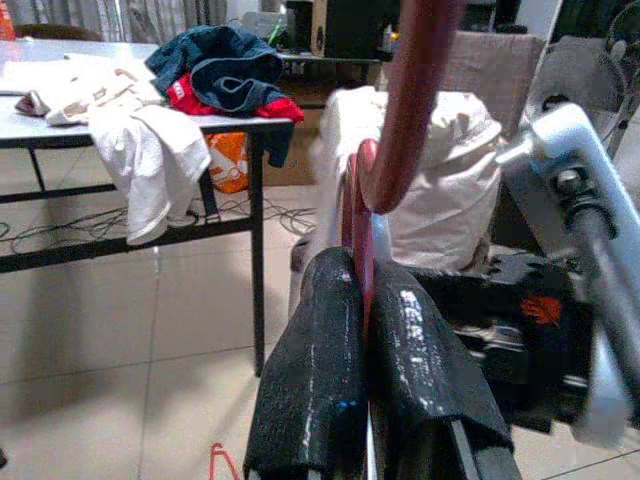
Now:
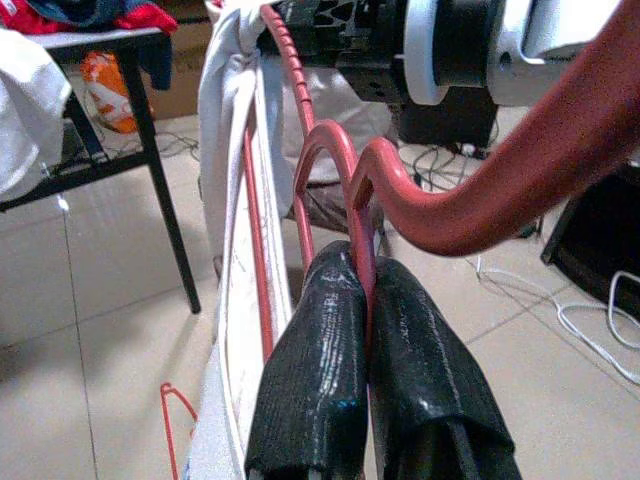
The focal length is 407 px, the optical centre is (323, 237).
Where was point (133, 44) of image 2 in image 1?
[266, 129]
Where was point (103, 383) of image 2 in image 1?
[160, 429]
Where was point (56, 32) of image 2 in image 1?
[209, 114]
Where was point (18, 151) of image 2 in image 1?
[156, 206]
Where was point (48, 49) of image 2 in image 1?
[201, 128]
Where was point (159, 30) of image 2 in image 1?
[289, 120]
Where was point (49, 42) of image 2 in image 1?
[202, 122]
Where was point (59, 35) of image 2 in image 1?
[210, 117]
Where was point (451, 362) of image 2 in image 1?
on the gripper
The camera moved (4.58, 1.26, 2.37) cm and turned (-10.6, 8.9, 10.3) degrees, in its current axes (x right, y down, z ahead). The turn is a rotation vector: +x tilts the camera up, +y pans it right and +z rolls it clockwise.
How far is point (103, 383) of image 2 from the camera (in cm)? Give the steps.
Match in image 1: (160, 429)
Lens distortion: small
With the camera's turn undone = (160, 429) rotated by (10.6, -8.9, -10.3) degrees = (129, 384)
Parallax in x = 129 - 103 = 26 px
Pixels from centre = 129 - 323 = -194 px
Depth = (focal length * move right - pixels from centre * move ahead) / parallax = (407 * 4.58 - (-194) * 2.37) / 26 = (1864.06 - (-459.78)) / 26 = 2323.84 / 26 = 89.4 cm
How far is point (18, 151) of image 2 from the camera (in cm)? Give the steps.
Match in image 1: (156, 206)
Lens distortion: small
With the camera's turn undone = (156, 206) rotated by (10.6, -8.9, -10.3) degrees = (60, 163)
Parallax in x = 60 - 18 = 42 px
Pixels from centre = 60 - 323 = -263 px
Depth = (focal length * move right - pixels from centre * move ahead) / parallax = (407 * 4.58 - (-263) * 2.37) / 42 = (1864.06 - (-623.31)) / 42 = 2487.37 / 42 = 59.2 cm
